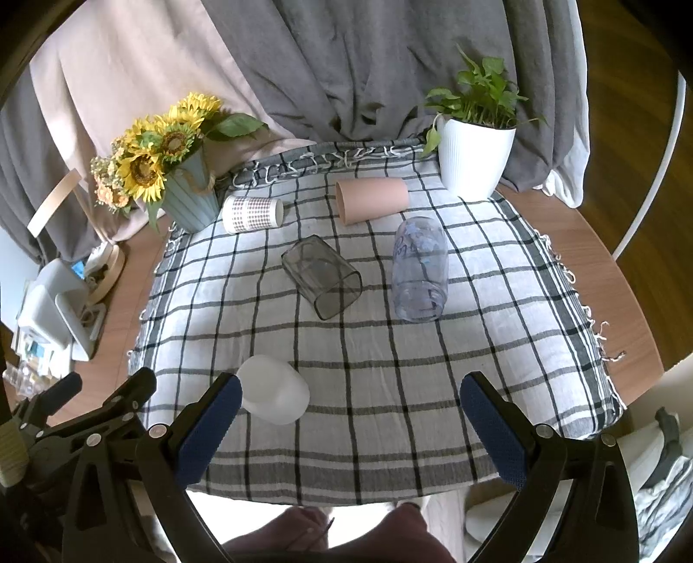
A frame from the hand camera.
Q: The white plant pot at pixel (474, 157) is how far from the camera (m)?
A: 0.357 meters
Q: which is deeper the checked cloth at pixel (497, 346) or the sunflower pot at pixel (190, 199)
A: the sunflower pot
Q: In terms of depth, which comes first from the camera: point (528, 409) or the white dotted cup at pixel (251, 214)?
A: point (528, 409)
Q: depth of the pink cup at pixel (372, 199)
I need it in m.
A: 0.384 meters
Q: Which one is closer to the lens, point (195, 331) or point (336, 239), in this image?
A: point (195, 331)
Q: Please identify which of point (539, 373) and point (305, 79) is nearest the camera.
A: point (539, 373)
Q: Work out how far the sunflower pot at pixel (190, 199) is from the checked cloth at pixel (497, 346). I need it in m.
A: 0.560 meters
